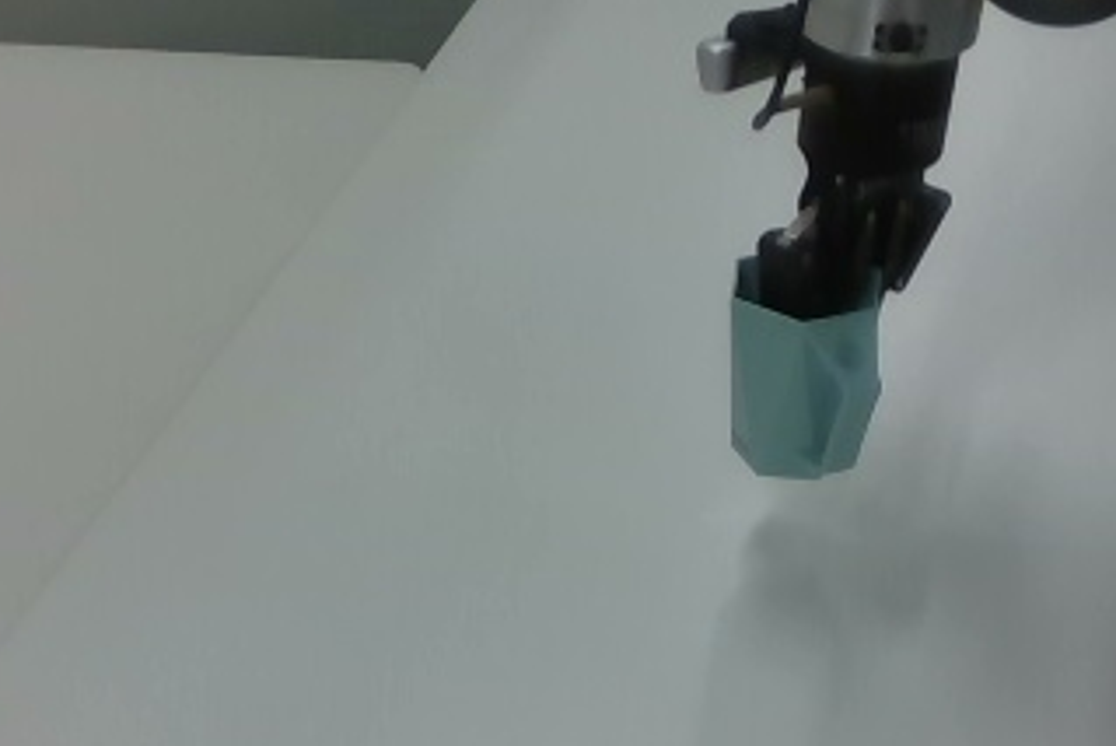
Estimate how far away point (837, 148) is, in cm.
107.0
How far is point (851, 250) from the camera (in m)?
1.11
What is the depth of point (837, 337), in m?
1.14
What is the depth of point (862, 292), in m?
1.15
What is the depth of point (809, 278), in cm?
109.4
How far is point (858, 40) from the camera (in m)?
1.03
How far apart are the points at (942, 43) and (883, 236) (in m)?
0.12
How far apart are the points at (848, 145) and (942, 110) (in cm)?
5.0
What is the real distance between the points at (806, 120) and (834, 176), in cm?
3.3
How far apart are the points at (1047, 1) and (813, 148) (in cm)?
18.7
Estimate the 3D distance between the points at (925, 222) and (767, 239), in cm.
10.8
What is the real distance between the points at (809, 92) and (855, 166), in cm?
4.5
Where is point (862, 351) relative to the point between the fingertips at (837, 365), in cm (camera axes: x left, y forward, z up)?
-1.1, -0.9, 0.7
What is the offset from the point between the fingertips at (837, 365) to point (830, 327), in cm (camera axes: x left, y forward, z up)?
1.0, -3.2, 1.8
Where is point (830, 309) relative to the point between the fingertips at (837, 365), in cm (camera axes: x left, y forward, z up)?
1.4, -5.1, 2.5
